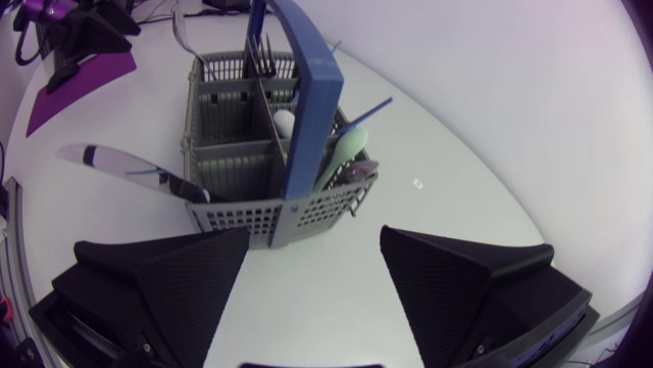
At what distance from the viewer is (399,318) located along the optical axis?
8.95 inches

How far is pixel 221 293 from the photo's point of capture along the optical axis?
0.238ft

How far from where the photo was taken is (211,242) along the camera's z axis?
6.9 centimetres

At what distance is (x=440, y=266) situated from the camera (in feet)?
0.21

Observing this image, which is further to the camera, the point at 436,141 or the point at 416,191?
the point at 436,141

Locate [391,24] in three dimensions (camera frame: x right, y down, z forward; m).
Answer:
(0.197, -0.393, 0.503)

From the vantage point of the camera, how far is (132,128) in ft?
0.93

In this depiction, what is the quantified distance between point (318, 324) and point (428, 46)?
610 mm

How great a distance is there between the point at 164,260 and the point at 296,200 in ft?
0.42

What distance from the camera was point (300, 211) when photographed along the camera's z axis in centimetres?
18.9

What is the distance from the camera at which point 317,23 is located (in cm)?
64.8

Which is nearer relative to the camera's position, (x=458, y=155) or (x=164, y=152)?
(x=164, y=152)

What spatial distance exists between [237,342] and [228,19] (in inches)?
33.63

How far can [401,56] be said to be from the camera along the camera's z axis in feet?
1.76

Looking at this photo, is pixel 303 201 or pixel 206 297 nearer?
pixel 206 297

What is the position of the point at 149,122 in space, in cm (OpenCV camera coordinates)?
(-27.4, -8.2, 30.1)

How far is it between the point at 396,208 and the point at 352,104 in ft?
0.78

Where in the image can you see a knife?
(129, 167)
